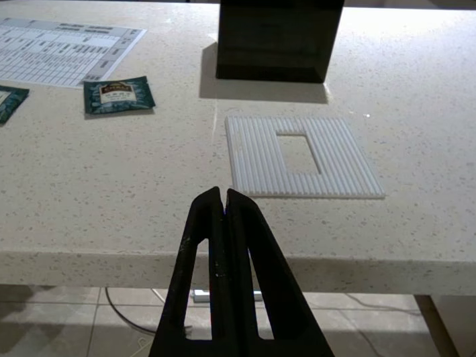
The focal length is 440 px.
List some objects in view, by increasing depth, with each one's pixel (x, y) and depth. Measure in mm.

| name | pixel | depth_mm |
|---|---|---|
| white ribbed plastic plate | [258, 168] | 397 |
| teal tea bag packet | [134, 93] | 495 |

